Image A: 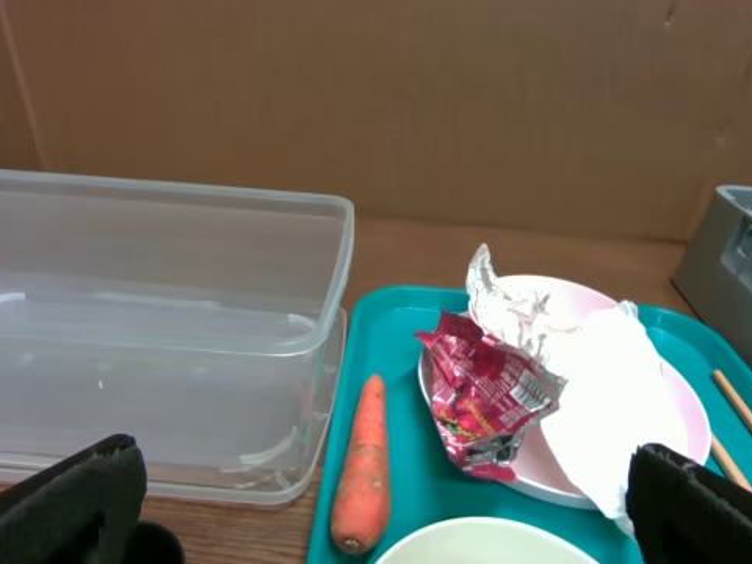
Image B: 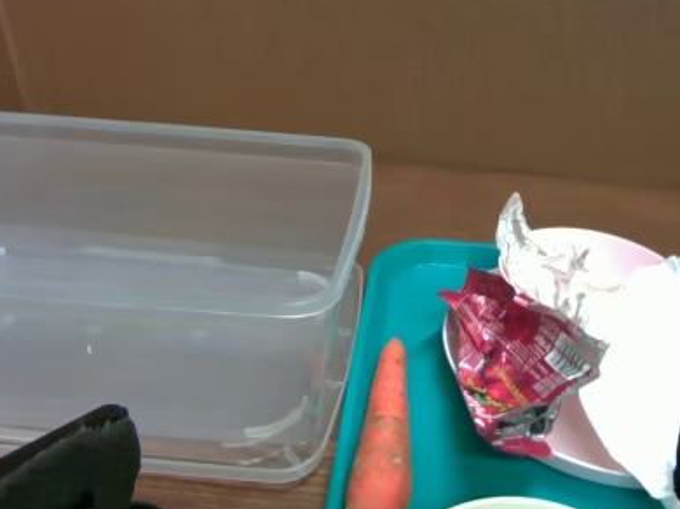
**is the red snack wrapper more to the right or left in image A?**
right

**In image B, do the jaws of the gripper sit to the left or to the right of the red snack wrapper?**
left

